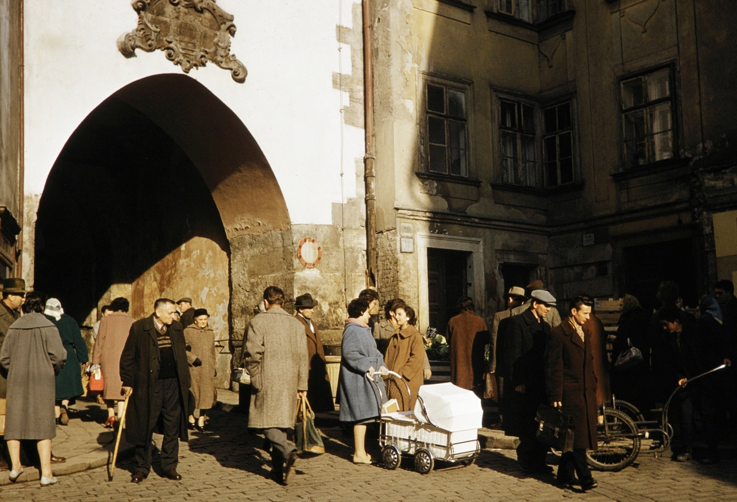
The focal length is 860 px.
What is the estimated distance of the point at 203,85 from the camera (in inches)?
536

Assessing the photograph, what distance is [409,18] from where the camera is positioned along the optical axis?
15675 millimetres

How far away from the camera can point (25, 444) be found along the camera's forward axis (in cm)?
841

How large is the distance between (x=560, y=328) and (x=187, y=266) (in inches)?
427

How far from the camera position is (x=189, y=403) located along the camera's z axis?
8.54 meters

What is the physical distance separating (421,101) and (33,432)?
991 cm

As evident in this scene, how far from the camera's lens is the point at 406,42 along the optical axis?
51.1 feet

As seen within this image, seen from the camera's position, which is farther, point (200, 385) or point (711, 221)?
point (711, 221)

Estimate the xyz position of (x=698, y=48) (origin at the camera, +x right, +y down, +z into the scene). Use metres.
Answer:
(5.67, -3.48, 14.73)

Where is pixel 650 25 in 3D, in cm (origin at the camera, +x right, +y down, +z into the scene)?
(512, -409, 1554)

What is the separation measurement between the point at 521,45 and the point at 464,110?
215cm

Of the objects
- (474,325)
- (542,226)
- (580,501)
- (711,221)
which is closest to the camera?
(580,501)

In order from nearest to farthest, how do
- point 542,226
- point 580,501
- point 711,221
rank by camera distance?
point 580,501 → point 711,221 → point 542,226

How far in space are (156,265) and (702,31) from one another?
1137cm

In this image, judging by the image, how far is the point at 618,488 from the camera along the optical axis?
717 centimetres

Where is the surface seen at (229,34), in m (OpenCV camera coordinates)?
(-2.23, -3.49, 13.98)

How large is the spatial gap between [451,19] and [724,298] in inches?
333

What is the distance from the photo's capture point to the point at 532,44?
1757cm

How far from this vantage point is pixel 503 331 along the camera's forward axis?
8928 millimetres

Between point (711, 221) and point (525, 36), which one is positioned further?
point (525, 36)

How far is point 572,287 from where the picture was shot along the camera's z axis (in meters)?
16.8

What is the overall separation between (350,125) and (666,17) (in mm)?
5969

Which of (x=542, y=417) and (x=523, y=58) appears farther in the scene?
(x=523, y=58)
